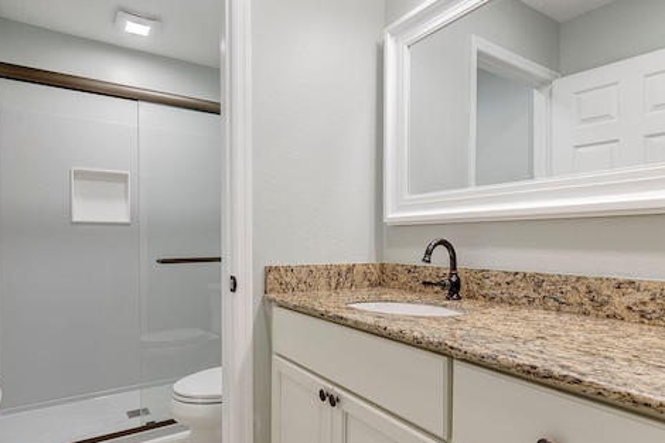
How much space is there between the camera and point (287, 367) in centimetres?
128

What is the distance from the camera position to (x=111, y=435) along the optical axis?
6.59 feet

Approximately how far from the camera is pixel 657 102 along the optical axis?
3.41 ft

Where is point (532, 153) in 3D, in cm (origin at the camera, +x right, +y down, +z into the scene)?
(60, -20, 128)

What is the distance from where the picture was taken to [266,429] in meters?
1.40

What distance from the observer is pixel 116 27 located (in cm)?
247

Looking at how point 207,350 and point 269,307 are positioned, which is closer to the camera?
point 269,307

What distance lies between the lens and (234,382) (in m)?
1.35

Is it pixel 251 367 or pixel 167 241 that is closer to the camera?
pixel 251 367

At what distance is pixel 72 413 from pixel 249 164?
2.03m

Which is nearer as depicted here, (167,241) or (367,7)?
(367,7)

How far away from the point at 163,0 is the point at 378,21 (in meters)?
1.25

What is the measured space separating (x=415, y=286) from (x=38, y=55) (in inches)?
101

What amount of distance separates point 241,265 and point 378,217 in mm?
650

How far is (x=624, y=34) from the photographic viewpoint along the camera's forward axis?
111 cm

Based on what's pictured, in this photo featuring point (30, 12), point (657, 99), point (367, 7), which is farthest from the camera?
point (30, 12)

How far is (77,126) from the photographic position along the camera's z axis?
99.5 inches

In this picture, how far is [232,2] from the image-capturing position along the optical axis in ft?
4.64

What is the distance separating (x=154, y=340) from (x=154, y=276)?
1.39 ft

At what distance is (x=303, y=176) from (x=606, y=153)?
36.2 inches

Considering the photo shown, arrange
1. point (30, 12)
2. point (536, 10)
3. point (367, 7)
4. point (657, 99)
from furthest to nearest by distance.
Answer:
point (30, 12) > point (367, 7) > point (536, 10) > point (657, 99)

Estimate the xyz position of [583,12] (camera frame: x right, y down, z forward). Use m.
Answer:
(0.67, -0.56, 1.18)

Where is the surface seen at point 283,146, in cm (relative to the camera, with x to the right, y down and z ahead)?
(-18, -27, 149)
